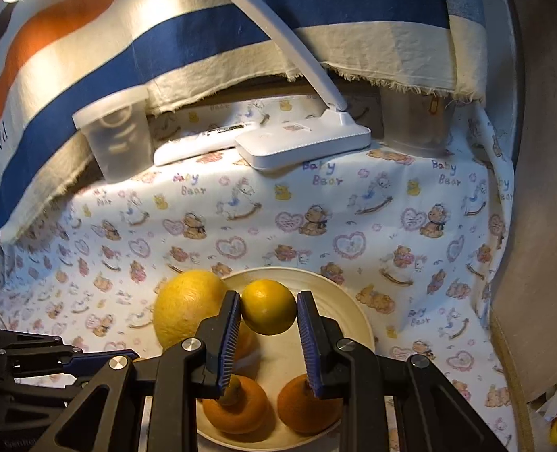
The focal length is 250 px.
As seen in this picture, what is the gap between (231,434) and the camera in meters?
0.137

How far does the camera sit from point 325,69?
20.2 centimetres

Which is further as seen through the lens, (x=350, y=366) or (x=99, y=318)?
(x=99, y=318)

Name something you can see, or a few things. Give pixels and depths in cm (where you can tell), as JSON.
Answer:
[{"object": "plate", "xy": [344, 305], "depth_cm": 23.1}, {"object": "yellow lemon", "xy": [268, 306], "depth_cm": 11.8}, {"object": "striped cloth", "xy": [66, 63]}]

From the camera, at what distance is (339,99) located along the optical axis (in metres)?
0.222

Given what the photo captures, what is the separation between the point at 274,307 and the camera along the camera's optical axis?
0.118 m

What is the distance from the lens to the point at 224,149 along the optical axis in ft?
0.908

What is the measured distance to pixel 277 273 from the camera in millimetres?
275

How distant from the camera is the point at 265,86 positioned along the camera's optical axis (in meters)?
0.292

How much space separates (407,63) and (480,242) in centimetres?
22.8

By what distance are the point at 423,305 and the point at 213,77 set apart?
1.190 ft

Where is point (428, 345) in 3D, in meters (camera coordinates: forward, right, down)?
(0.217, 0.171, 0.133)

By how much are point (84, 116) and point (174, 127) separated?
0.142 meters

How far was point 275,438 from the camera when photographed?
0.137m

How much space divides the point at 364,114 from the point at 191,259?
0.947ft

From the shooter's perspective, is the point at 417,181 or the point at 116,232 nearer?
the point at 417,181

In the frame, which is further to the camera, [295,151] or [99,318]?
[99,318]

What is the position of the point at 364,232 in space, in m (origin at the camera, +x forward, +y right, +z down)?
(0.250, 0.091, 0.006)
